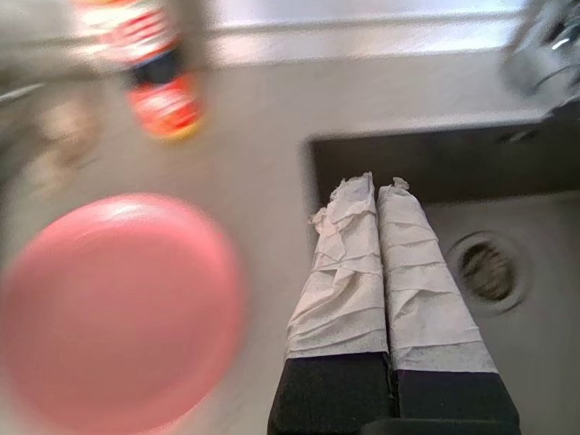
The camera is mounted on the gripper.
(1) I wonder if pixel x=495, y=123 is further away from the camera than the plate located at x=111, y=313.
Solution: Yes
